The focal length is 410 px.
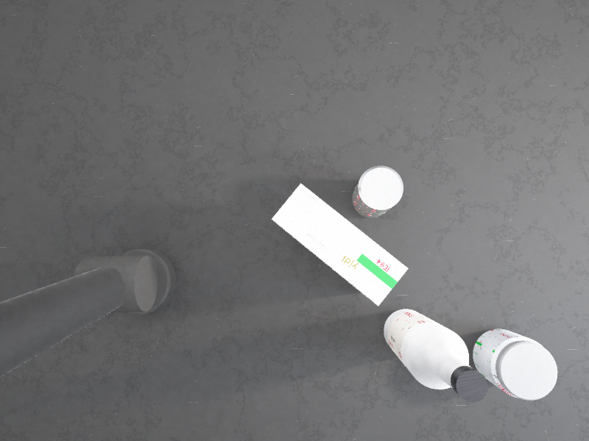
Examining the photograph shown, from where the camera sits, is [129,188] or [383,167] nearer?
[383,167]

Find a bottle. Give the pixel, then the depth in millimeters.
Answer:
[434,354], 467 millimeters

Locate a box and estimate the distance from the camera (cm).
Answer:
(339, 244), 51.2 cm

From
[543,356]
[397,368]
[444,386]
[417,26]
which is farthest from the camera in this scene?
[417,26]

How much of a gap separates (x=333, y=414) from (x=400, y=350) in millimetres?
220

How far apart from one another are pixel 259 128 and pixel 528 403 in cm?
65.1

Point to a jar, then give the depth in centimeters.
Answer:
(515,364), 58.3 centimeters

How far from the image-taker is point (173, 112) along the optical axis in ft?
2.478

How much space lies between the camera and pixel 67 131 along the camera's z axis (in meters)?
0.765

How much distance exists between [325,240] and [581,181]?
496 mm

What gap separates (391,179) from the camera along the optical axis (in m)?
0.596

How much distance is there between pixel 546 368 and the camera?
22.81 inches

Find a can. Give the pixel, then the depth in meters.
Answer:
(377, 191), 0.595 meters

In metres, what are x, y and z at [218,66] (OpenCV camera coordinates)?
(-0.142, -0.287, 0.759)

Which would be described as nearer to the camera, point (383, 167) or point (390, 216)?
point (383, 167)

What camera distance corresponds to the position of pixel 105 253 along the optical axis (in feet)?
2.419

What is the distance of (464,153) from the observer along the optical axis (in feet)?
2.343

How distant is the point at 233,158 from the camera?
740 millimetres

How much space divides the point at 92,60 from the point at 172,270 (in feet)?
1.421

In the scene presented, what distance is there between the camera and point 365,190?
0.596m

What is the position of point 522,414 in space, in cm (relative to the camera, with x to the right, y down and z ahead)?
(37.3, 31.8, 66.7)
